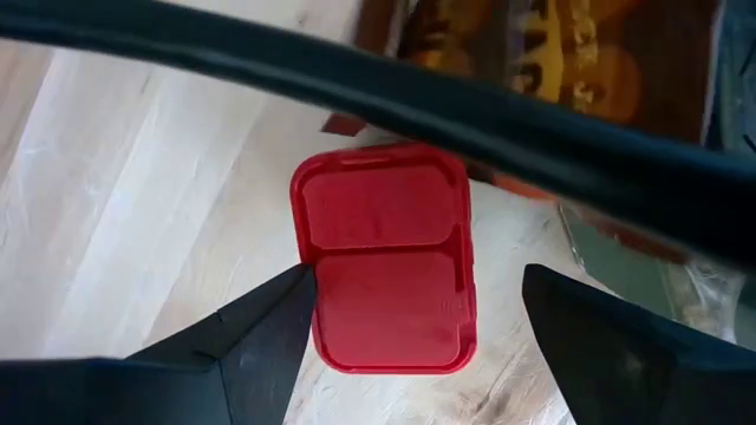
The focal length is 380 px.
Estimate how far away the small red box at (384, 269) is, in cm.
11.3
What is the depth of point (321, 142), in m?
0.178
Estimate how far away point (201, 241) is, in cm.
18.7
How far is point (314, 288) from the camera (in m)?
0.107
